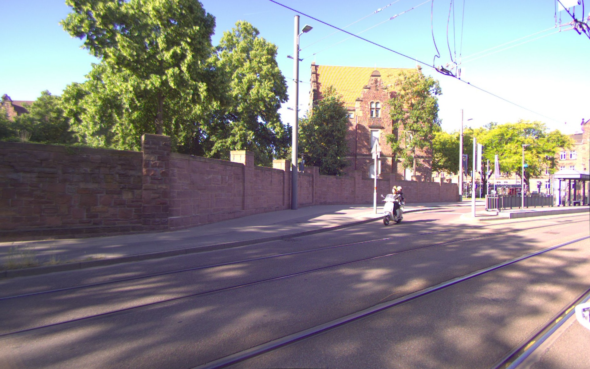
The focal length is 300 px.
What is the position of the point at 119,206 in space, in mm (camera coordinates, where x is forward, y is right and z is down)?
(8473, -4994, 530)

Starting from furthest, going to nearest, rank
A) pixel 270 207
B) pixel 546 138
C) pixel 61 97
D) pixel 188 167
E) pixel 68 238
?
pixel 546 138, pixel 61 97, pixel 270 207, pixel 188 167, pixel 68 238

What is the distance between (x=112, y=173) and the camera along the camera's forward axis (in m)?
8.36

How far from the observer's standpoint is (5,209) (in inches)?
284

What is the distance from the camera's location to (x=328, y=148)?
25.6m

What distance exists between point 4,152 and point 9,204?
3.89 feet

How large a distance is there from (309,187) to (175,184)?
12458mm

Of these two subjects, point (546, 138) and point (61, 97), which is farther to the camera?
point (546, 138)

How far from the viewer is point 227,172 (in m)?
11.9

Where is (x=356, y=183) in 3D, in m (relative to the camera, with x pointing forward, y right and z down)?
(24.50, 4.78, -0.22)

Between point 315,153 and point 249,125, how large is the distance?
33.1 ft

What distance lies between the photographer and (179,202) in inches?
376

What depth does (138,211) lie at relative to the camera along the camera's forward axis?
28.6 feet

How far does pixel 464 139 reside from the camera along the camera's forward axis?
5580cm

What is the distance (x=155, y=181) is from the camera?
889 cm

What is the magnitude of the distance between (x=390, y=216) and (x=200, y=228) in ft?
26.2

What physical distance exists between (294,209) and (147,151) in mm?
8415

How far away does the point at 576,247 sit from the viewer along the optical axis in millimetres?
7994

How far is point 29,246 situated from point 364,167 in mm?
40226

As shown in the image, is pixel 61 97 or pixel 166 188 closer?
pixel 166 188

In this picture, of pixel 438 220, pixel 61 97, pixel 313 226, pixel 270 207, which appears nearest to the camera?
pixel 313 226

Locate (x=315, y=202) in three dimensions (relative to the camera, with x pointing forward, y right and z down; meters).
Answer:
(21.51, 1.27, 1.05)

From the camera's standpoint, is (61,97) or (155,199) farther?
(61,97)
